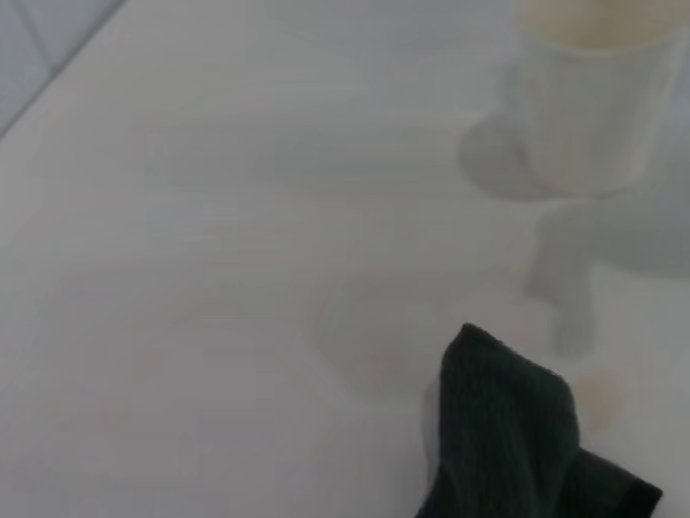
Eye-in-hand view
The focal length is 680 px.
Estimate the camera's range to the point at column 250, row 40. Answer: Somewhere near 47.2 cm.
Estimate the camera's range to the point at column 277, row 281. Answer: Somewhere near 31.7 cm.
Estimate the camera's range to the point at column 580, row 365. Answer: Somewhere near 26.5 cm.
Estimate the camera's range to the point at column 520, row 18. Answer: Somewhere near 28.5 cm.
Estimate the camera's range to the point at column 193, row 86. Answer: Somewhere near 44.3 cm.
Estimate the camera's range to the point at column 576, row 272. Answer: Somewhere near 29.5 cm.
